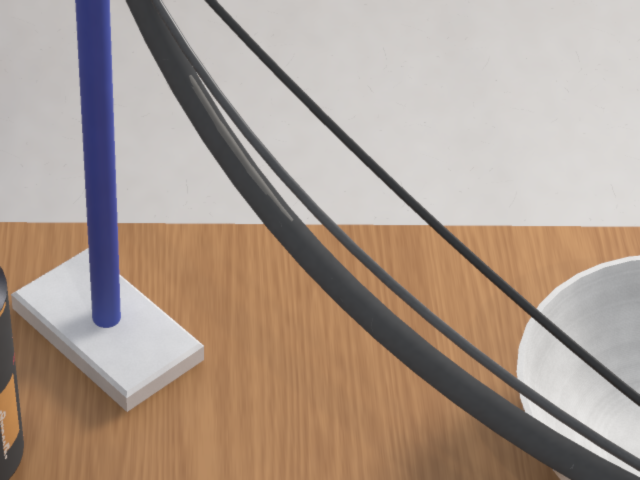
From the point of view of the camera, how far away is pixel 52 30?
8.269ft

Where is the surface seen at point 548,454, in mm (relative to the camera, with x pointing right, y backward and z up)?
(86, -607, -81)

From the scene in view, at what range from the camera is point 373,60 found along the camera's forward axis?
2519 mm

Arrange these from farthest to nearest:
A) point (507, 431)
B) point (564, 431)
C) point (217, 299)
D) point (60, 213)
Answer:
1. point (60, 213)
2. point (217, 299)
3. point (564, 431)
4. point (507, 431)

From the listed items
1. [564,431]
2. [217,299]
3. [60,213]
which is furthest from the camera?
[60,213]

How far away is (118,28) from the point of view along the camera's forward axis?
2.54 meters

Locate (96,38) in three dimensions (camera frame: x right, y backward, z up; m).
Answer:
(-0.098, -0.708, 0.088)

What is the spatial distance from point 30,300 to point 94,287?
0.160 ft

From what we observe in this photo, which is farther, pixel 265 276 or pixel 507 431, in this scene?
pixel 265 276

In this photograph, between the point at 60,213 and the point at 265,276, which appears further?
the point at 60,213

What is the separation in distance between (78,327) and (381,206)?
1465 mm

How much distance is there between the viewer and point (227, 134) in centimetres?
67.5

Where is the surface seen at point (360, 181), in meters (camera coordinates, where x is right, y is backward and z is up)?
(0.058, -2.322, 0.084)

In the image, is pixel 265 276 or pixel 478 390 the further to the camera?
pixel 265 276

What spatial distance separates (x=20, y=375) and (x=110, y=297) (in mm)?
63

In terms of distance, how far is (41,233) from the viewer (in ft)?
2.98

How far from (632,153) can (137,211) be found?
0.74 m

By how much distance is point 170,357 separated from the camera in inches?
32.74

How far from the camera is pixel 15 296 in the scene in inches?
33.72

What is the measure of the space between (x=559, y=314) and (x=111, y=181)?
0.782 ft

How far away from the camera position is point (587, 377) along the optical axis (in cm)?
84.1

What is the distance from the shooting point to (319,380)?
84.7 cm

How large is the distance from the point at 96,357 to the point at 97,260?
0.05 m
